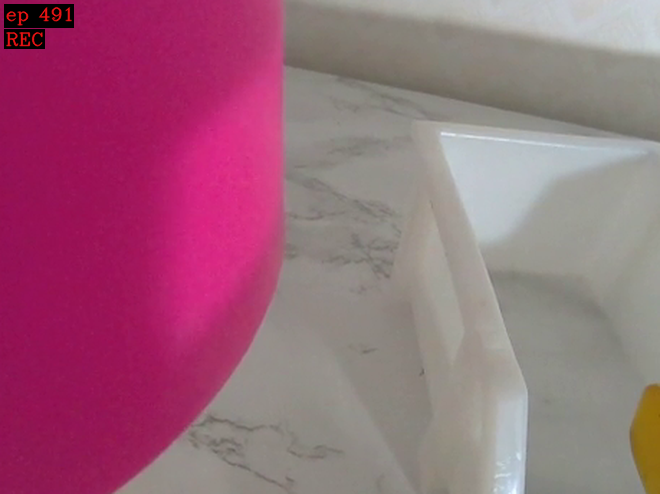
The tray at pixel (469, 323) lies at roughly 161 millimeters from the camera.
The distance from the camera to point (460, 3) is 424 millimeters.
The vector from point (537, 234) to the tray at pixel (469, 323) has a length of 141 millimeters.
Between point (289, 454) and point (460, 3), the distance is 360 millimeters.
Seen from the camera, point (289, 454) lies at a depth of 206 millimeters.
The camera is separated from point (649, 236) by 253 millimeters.
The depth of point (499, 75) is 453 millimeters.
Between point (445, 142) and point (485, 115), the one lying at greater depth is point (485, 115).
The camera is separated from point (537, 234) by 282 millimeters.
